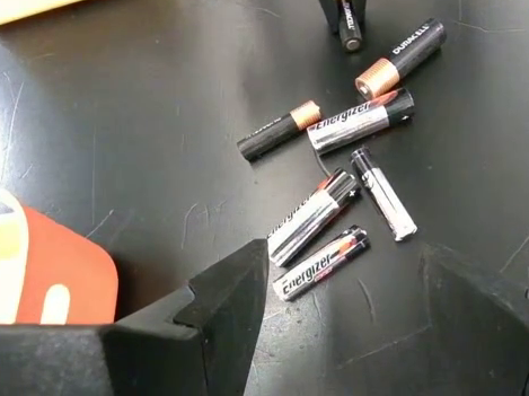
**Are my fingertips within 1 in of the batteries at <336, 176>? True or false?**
False

